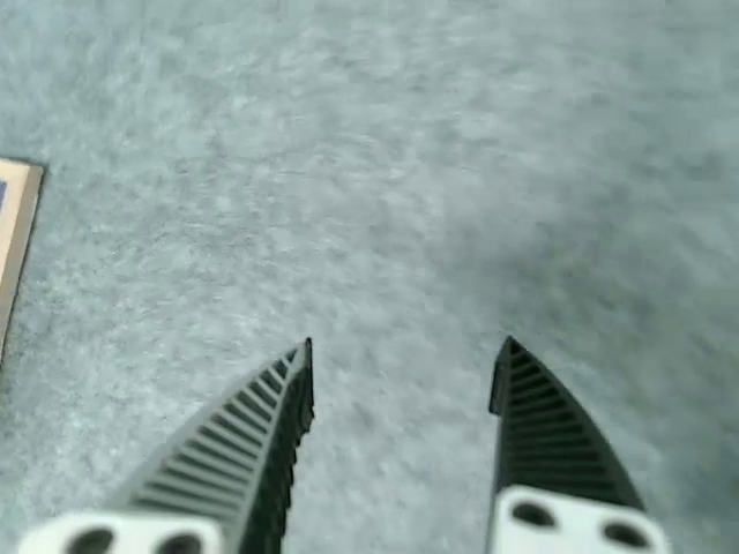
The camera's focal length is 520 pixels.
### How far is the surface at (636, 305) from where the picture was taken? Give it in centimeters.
20.0 cm.

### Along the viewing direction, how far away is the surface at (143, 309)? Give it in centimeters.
22.1 cm.

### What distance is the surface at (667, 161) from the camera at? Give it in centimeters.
19.7 cm.

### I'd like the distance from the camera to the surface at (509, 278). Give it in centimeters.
20.0 cm.

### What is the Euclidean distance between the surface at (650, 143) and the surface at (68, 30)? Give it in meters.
0.240 m.

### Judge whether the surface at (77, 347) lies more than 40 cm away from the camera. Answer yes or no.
No.

